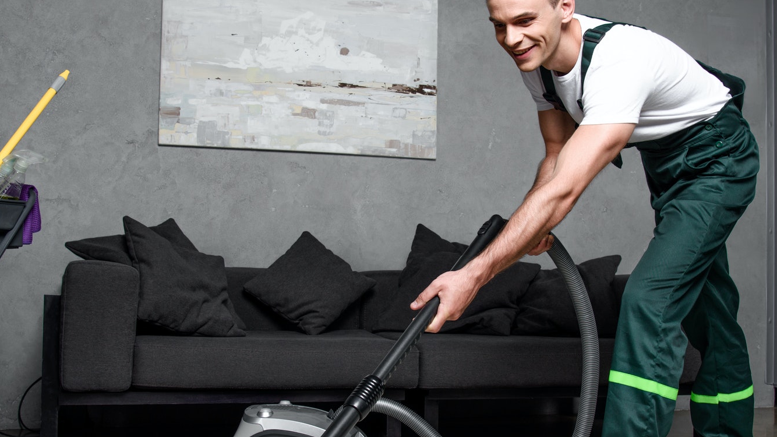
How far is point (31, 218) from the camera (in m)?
2.072
